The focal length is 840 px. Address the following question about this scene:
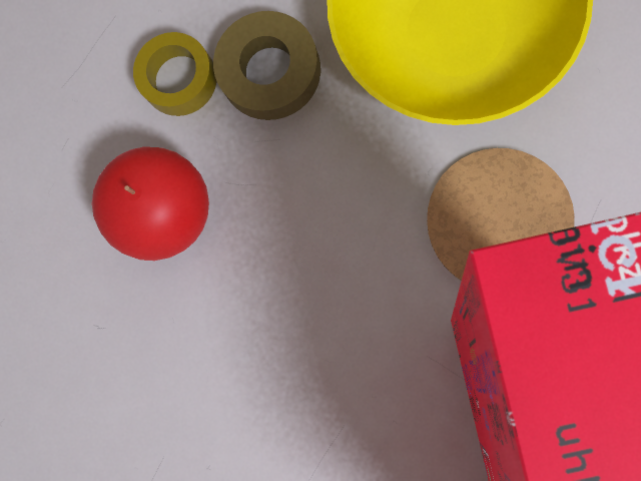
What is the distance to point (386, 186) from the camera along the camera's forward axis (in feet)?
1.711

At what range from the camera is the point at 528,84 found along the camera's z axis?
497 millimetres

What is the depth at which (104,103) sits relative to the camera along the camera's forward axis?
555 millimetres

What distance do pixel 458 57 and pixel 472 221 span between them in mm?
105

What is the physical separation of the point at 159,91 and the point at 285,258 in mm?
131

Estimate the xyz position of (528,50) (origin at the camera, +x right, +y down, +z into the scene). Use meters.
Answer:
(0.128, -0.117, 0.514)

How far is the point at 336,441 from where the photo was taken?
500 mm

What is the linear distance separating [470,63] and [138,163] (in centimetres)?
21.2

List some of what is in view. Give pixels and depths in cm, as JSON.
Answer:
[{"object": "coaster", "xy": [494, 203], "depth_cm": 50.7}]

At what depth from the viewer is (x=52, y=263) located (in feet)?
1.776

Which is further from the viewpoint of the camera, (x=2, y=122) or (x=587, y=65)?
(x=2, y=122)

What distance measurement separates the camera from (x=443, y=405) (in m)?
0.495

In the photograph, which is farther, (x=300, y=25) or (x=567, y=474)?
(x=300, y=25)

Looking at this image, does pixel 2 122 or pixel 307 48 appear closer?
pixel 307 48

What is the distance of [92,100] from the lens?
55.7 cm

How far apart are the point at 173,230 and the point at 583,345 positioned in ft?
0.978

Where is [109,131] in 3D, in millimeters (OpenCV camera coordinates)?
(-136, -70, 552)

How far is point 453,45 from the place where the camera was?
20.74 inches
